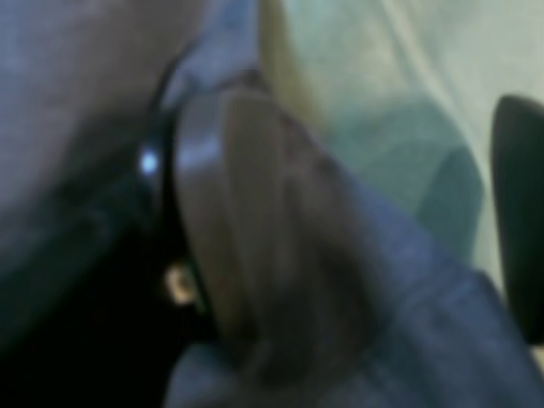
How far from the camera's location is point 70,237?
84 millimetres

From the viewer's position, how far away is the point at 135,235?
0.085 metres

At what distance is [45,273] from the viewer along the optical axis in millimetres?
78

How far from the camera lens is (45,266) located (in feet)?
0.260
